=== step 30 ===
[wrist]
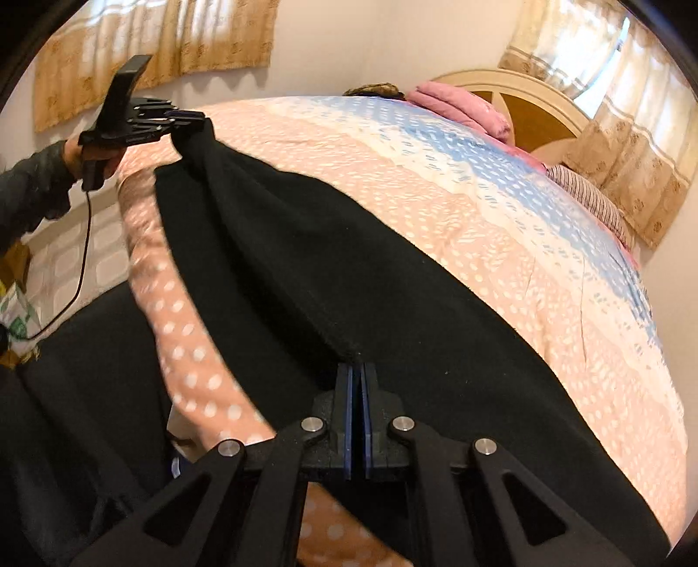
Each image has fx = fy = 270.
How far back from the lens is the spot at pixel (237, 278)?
17.3 cm or so.

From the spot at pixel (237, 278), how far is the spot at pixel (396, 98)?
Around 202.9 cm.

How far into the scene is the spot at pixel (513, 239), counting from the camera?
Roughly 36.1 cm from the viewpoint.

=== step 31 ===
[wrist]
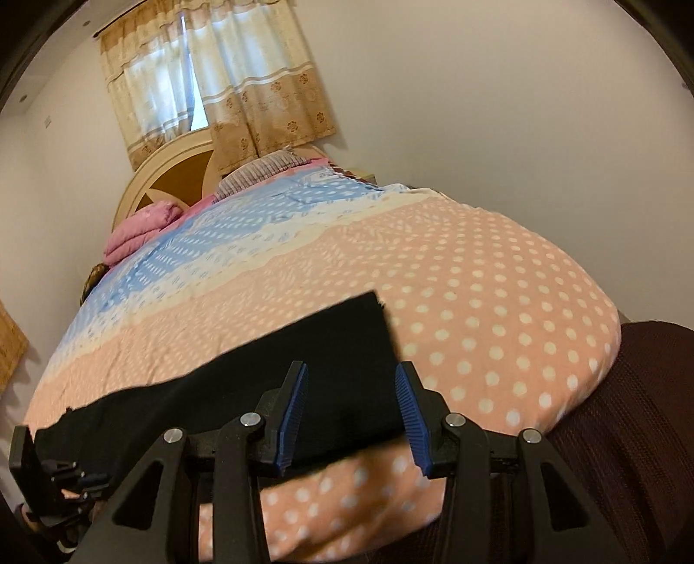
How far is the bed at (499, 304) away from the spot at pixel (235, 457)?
They're about 20.6 cm apart.

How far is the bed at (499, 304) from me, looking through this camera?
It's 19.2 cm away.

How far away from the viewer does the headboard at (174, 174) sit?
The headboard at (174, 174) sits about 145.2 cm away.

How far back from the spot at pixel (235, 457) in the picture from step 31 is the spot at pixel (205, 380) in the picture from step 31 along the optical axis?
Roughly 15.9 cm.

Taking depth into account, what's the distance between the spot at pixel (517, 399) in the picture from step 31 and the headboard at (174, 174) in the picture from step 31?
About 212.5 cm apart.

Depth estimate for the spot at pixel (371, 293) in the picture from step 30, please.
It's 18.6 cm away.

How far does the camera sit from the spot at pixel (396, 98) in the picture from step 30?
The depth is 152.7 cm.

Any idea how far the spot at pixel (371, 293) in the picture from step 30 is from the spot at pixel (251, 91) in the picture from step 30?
About 189.0 cm apart.

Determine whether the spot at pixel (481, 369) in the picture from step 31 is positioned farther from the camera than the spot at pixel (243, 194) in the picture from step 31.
no

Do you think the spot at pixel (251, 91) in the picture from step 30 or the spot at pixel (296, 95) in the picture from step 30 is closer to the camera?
The spot at pixel (251, 91) in the picture from step 30 is in front.

